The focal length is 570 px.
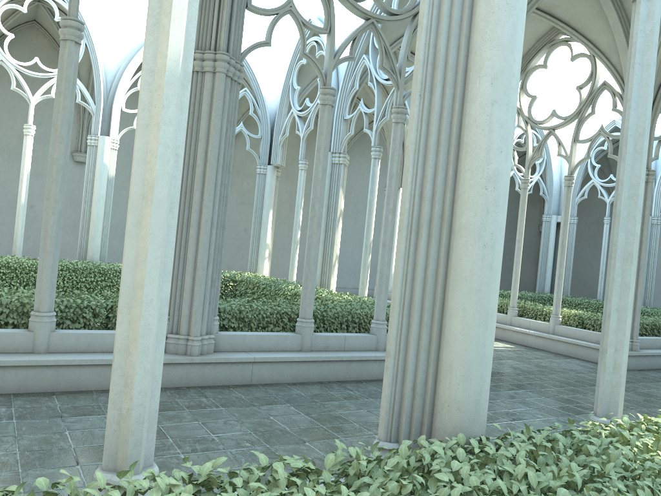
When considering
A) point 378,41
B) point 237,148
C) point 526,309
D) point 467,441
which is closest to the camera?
point 467,441

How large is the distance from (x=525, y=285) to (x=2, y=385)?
2641cm

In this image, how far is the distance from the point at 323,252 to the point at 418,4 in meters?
6.13

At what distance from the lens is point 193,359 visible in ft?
22.4

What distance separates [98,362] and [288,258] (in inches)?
619

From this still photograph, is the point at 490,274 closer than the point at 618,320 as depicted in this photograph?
Yes

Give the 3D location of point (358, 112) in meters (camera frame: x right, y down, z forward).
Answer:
(0.62, -3.02, 12.74)

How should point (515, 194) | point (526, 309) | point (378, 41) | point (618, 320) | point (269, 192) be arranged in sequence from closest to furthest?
point (618, 320)
point (378, 41)
point (526, 309)
point (269, 192)
point (515, 194)

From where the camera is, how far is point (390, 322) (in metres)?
3.10

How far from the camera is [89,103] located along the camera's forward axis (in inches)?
562

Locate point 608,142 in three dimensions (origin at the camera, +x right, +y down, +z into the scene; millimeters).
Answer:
(6119, -2324, 12605)

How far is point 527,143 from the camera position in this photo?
14.5m

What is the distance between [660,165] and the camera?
805 inches

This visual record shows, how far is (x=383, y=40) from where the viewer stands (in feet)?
28.1

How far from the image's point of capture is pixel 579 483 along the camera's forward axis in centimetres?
237

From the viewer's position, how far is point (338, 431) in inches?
225

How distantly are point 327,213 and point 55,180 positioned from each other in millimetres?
7647

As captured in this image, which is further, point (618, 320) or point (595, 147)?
point (595, 147)

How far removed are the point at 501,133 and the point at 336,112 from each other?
10.7 meters

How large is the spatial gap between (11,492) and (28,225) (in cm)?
1763

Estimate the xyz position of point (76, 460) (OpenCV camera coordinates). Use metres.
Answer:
(-1.95, 1.63, 4.40)

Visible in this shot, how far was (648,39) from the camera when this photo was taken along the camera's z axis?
4.05 meters
